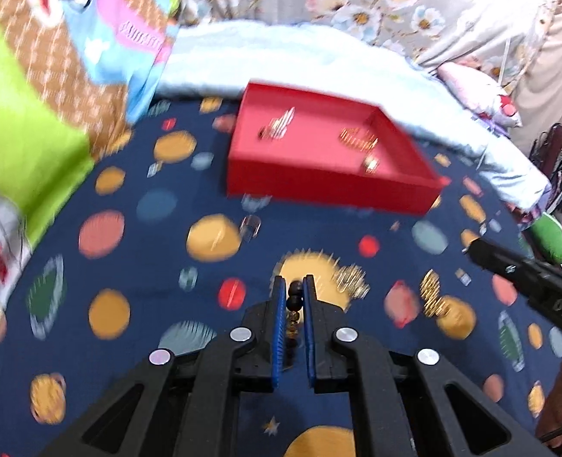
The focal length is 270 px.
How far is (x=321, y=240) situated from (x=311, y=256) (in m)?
0.022

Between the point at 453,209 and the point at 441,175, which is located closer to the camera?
the point at 453,209

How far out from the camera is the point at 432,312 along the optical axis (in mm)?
207

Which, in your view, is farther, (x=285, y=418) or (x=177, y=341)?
(x=177, y=341)

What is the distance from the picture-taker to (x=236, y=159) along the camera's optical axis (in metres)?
0.228

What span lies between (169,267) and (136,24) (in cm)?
56.2

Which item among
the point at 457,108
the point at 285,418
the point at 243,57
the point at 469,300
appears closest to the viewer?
the point at 285,418

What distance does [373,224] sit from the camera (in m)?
0.272

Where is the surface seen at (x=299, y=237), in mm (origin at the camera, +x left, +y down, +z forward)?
(-17, 8, 242)

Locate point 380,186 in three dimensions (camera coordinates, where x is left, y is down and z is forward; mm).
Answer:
(-103, -43, 258)

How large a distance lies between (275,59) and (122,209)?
52.8cm

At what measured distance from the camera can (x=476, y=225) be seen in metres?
0.312

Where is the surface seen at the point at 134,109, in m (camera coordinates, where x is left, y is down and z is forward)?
(0.238, -0.186, 0.347)

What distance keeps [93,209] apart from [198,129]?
0.188 metres

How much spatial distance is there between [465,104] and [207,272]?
1.150 m

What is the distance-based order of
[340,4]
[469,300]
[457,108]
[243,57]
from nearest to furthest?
1. [469,300]
2. [243,57]
3. [457,108]
4. [340,4]

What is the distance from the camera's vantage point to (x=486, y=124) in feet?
2.522

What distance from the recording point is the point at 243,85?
400mm

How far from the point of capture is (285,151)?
337 millimetres

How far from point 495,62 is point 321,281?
146.6 cm

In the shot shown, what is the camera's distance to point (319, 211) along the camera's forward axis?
26.9cm

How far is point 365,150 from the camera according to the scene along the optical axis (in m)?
0.380

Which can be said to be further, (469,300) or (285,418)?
(469,300)
